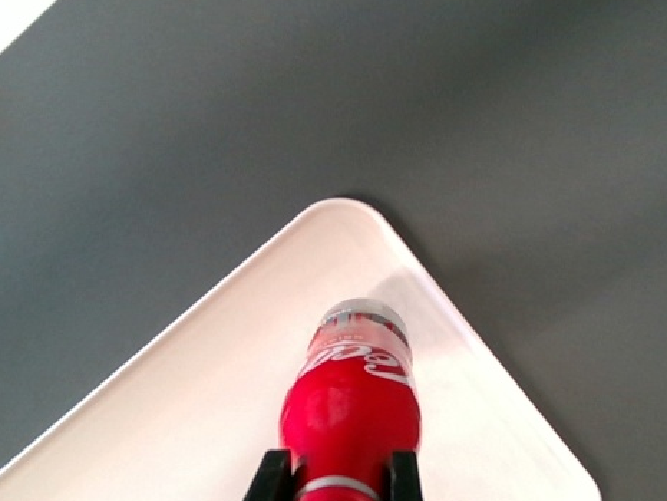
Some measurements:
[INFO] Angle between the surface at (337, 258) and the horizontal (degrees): 1
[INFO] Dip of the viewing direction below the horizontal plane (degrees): 82
